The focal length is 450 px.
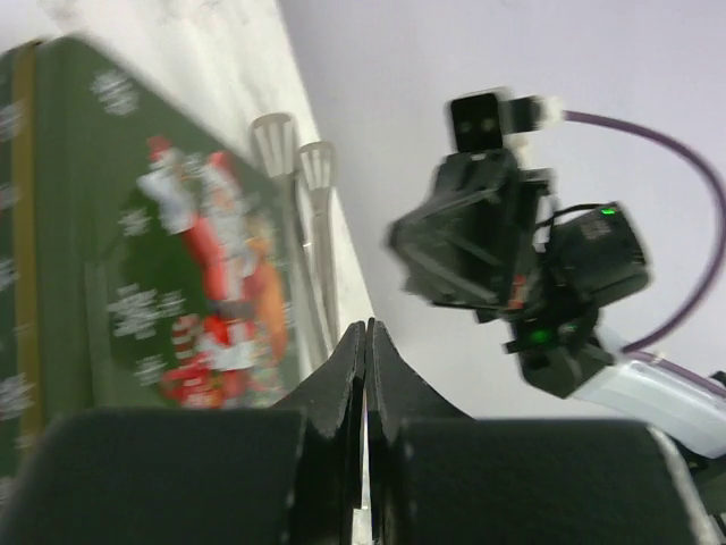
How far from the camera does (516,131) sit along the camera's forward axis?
0.308 m

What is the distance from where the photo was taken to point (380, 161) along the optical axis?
66.0 centimetres

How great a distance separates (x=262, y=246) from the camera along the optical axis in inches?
9.66

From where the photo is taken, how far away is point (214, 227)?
0.200 meters

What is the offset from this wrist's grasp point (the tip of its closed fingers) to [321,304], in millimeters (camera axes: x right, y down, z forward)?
(-49, 14, 328)

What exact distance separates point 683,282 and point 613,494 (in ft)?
2.698

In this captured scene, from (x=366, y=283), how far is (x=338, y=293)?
193 millimetres

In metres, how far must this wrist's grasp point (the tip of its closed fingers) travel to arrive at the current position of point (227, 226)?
0.100

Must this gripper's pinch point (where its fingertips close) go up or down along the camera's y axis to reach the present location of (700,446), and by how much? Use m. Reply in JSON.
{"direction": "down", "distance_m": 0.141}

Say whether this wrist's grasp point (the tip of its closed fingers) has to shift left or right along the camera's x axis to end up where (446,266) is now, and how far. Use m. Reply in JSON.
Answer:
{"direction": "right", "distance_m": 0.042}

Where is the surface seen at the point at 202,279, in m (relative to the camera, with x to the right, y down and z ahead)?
(-0.069, 0.002, 0.184)

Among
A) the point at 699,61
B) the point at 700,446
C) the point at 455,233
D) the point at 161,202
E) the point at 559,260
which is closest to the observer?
the point at 161,202

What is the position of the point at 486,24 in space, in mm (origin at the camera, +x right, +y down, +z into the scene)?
(147, -315, 556)

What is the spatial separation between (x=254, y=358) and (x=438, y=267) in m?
0.102

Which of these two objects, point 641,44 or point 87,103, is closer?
point 87,103

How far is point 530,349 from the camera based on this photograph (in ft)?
1.187

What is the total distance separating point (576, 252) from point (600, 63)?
0.388 metres

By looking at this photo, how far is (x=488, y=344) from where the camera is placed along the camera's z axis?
826mm

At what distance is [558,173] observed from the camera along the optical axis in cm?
63.7

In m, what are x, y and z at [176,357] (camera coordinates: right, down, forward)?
(-0.070, 0.030, 0.160)

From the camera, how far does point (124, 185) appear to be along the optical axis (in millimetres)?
150

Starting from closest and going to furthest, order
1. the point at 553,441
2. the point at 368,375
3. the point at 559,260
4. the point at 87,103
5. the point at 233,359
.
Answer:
1. the point at 553,441
2. the point at 368,375
3. the point at 87,103
4. the point at 233,359
5. the point at 559,260

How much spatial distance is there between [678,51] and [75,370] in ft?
2.284

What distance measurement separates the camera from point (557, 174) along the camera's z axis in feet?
2.094

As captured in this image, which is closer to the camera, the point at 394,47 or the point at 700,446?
the point at 700,446

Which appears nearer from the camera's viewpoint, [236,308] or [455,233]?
[236,308]

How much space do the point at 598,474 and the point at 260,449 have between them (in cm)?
2.4
